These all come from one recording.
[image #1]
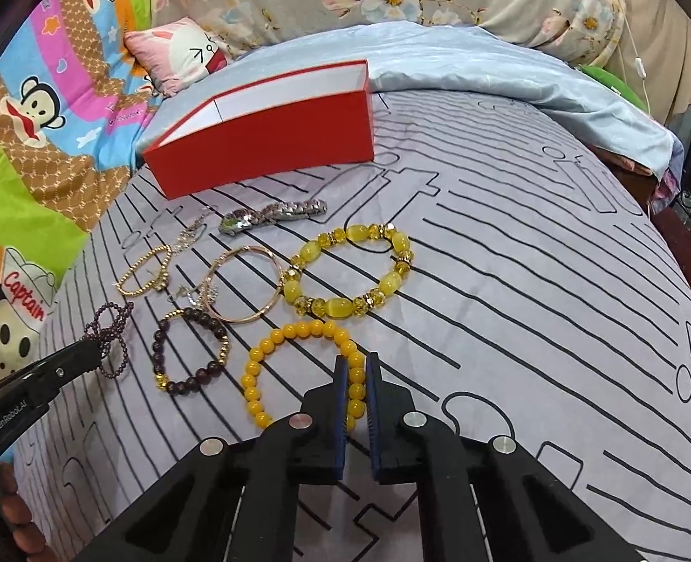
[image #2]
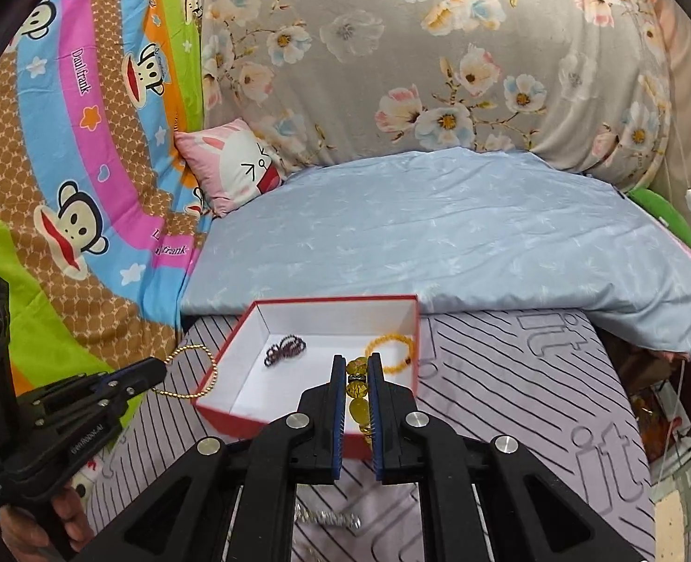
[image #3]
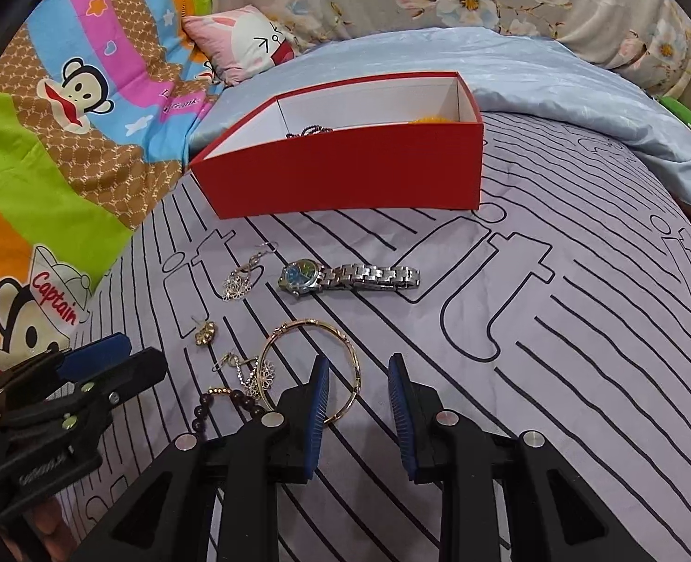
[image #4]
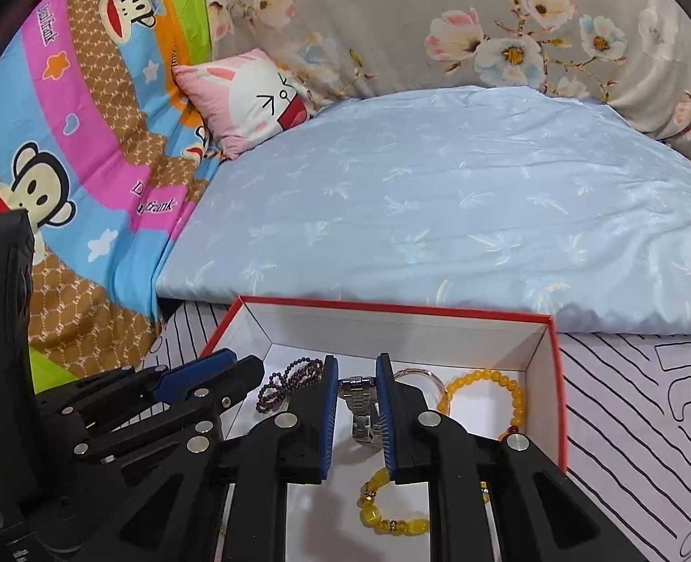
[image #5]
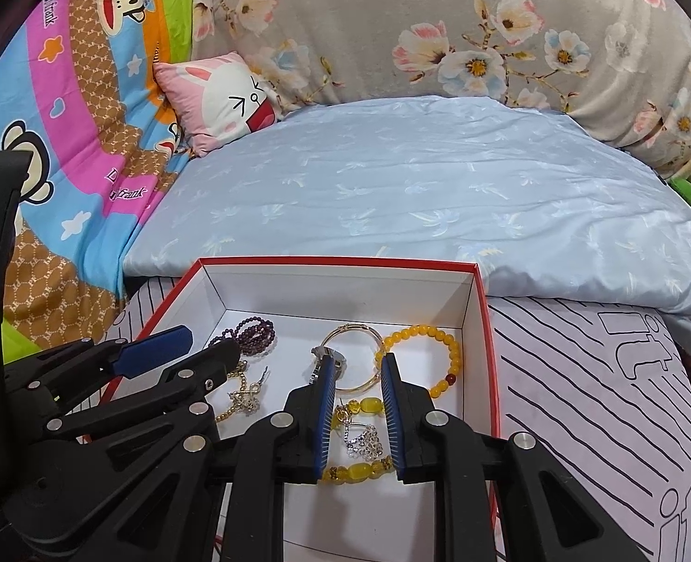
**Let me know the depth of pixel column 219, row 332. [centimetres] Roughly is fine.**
25 cm

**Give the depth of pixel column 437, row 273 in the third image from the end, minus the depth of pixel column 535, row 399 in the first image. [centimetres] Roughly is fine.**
6 cm

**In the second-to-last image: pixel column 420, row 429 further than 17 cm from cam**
no

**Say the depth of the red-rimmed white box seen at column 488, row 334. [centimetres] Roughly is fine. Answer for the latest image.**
14 cm

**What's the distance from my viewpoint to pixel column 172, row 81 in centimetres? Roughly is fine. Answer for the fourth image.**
55 cm

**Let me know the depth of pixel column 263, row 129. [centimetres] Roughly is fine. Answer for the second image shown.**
103 cm

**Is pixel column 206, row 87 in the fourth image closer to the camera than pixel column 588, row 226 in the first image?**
no

